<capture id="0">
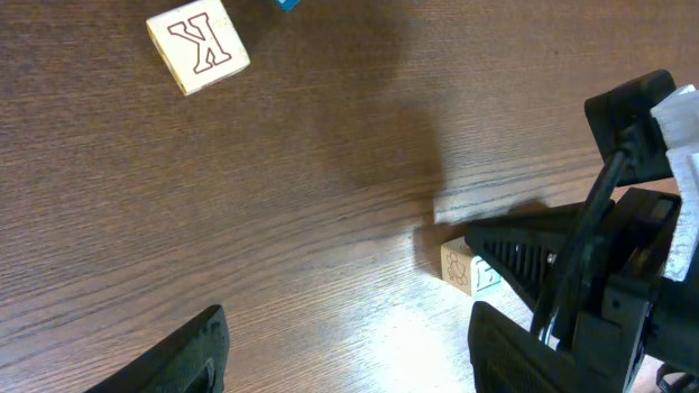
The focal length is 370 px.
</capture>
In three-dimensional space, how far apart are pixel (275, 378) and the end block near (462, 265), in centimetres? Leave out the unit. 14.0
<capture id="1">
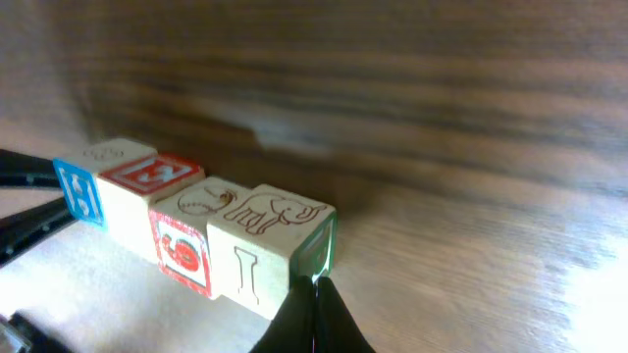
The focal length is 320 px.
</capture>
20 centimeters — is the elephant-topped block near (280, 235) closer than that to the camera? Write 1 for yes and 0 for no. 1
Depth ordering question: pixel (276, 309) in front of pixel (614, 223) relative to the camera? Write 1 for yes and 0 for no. 0
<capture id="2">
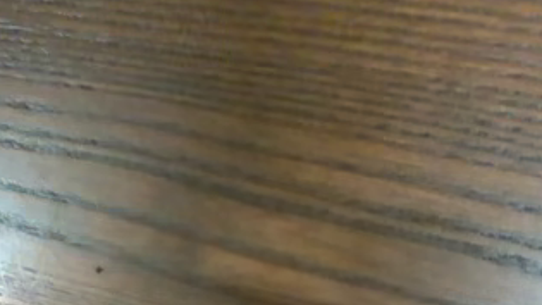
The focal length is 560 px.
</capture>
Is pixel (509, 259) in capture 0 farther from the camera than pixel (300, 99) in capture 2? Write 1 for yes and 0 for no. 1
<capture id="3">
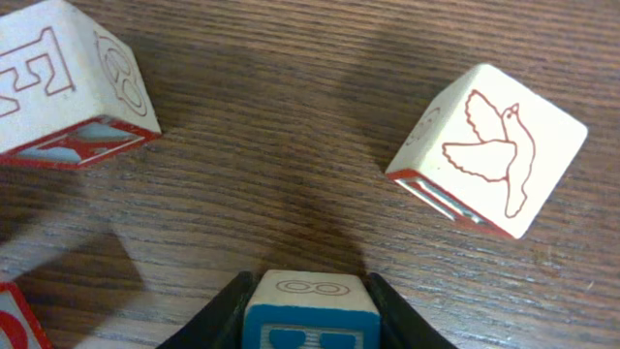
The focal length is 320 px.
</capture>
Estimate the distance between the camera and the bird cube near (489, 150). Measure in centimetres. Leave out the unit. 7.6
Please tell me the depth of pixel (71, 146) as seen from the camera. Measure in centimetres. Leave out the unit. 8.7
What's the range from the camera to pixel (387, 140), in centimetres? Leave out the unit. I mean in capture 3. 10.9
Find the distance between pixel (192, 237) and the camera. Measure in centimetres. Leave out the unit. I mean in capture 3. 10.7
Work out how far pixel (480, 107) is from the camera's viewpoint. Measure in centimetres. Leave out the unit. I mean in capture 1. 7.9
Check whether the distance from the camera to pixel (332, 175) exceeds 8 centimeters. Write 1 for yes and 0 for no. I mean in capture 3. 1
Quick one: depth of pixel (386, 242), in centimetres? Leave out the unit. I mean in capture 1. 10.7
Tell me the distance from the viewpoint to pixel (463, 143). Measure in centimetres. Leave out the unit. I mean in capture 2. 10.3
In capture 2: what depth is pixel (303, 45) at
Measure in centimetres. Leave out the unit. 10.3
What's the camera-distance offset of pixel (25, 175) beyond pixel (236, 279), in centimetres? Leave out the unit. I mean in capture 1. 3.2
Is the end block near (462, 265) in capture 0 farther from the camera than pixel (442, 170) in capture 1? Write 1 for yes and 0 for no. 1
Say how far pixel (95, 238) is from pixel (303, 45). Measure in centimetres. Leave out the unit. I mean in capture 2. 6.2
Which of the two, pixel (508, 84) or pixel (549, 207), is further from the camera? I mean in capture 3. pixel (549, 207)
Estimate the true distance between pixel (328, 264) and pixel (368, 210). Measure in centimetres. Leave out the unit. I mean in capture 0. 4.3
